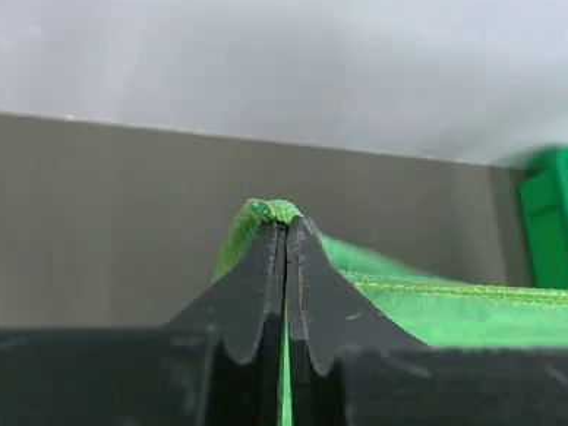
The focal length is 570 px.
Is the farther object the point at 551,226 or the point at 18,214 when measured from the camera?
the point at 551,226

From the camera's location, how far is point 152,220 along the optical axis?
15.22 inches

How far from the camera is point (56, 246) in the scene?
1.167 feet

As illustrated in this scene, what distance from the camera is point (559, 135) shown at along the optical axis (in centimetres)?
48.9

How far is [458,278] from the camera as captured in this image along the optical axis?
48.3 centimetres

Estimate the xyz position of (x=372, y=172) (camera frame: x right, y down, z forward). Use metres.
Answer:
(0.074, -0.035, 0.478)

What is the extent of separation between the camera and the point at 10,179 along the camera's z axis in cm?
35.5

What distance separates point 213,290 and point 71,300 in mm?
282

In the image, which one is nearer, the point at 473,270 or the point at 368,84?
the point at 368,84

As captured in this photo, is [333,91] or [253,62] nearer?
[253,62]

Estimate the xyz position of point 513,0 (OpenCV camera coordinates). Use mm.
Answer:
(125, -115, 300)

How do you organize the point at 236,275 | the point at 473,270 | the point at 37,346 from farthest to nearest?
1. the point at 473,270
2. the point at 236,275
3. the point at 37,346

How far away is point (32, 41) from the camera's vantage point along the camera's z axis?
0.988ft

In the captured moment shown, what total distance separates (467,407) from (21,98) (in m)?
0.376

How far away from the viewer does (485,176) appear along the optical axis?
0.532 meters

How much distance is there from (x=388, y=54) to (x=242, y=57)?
0.294 feet

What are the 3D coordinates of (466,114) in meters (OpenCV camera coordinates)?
(0.140, -0.076, 0.434)

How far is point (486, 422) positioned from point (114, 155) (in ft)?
1.250

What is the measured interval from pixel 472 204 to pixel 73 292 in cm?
34.2

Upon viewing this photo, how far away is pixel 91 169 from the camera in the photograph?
378 millimetres

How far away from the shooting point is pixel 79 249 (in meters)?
0.362

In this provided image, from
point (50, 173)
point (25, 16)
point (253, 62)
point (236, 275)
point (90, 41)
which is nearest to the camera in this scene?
point (236, 275)

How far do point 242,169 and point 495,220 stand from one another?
0.805 ft
